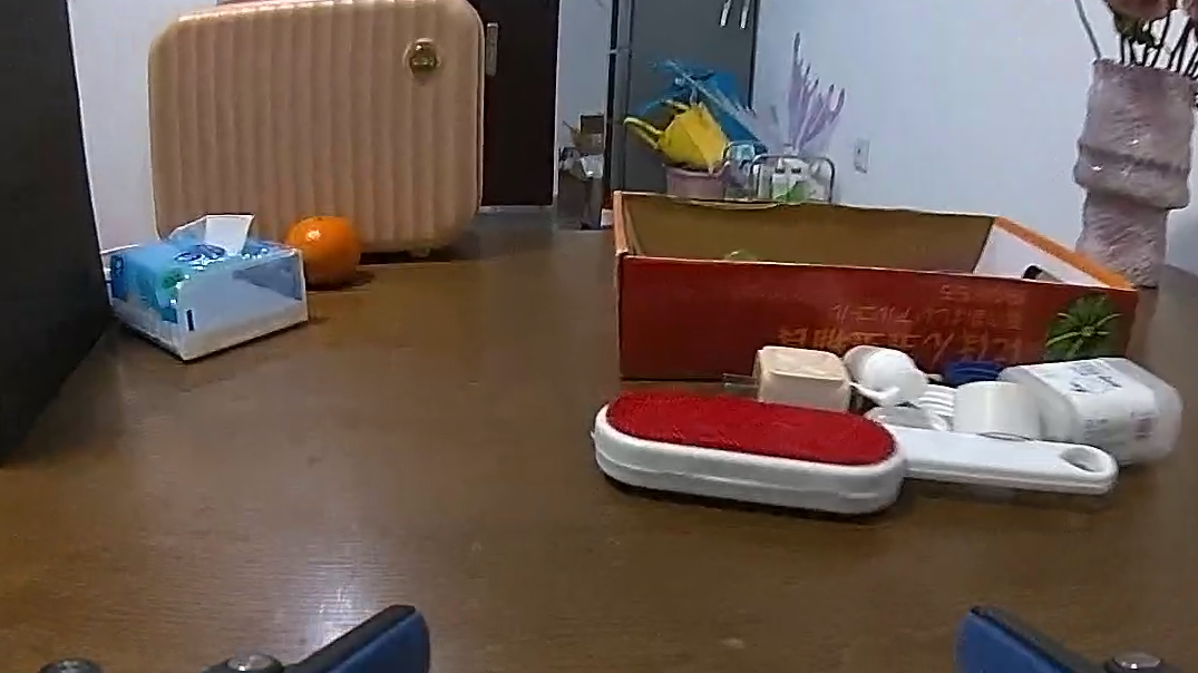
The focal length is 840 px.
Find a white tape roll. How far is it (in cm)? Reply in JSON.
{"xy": [996, 408], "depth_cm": 36.8}
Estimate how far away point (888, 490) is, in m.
0.336
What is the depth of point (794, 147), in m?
2.651
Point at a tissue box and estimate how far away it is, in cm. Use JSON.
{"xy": [205, 289], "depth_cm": 45.2}
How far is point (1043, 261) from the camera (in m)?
0.591
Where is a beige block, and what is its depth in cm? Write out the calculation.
Pixel: (798, 378)
Opposite edges: (753, 371), (850, 384)
Apparent span = √((850 − 753)² + (384 − 371)²) = 98 px
Actual span ≈ 4.7 cm
Depth = focal length × actual span / apparent span = 840 × 4.7 / 98 = 40.3 cm
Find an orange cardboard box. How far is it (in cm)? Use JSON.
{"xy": [868, 317], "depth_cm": 46.1}
